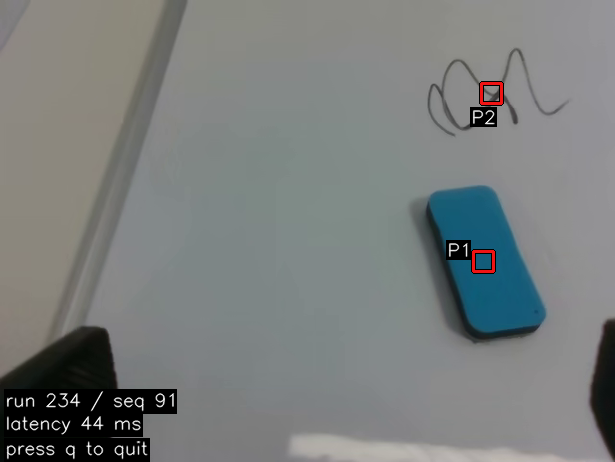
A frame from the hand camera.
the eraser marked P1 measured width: 45 millimeters.
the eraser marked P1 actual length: 96 millimeters.
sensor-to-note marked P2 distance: 424 millimeters.
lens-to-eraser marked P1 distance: 343 millimeters.
